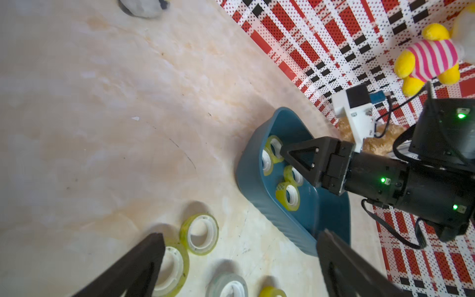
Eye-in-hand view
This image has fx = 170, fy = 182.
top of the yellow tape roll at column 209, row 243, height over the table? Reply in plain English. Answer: Measured up from the table, the highest point of the yellow tape roll at column 209, row 243 is at 17 millimetres.
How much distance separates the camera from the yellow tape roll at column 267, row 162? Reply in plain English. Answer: In this image, the depth of the yellow tape roll at column 267, row 162 is roughly 286 millimetres.
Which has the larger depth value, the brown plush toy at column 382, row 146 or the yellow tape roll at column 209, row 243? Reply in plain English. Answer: In this photo, of the brown plush toy at column 382, row 146 and the yellow tape roll at column 209, row 243, the more distant one is the brown plush toy.
